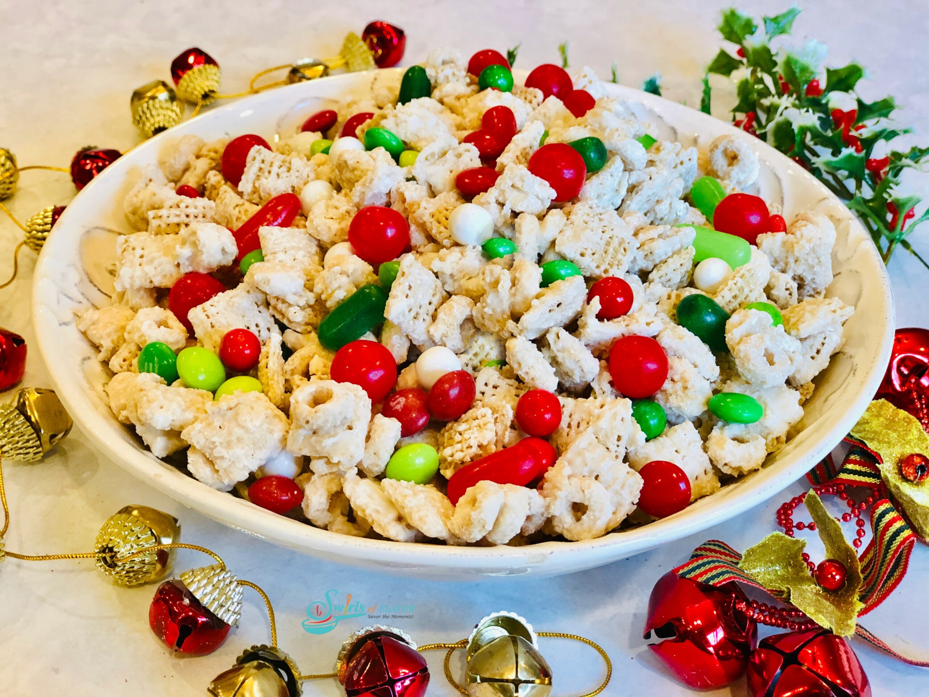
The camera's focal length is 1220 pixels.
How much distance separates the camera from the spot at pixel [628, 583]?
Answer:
13 inches.
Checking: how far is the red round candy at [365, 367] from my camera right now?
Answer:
12 inches.
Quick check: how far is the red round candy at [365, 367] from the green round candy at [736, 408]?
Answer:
4 inches.
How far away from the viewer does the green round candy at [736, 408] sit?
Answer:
12 inches.
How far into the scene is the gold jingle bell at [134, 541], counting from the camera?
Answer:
12 inches.
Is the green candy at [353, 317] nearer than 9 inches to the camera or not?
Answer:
No.
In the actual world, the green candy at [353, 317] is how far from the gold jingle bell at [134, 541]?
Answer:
3 inches.
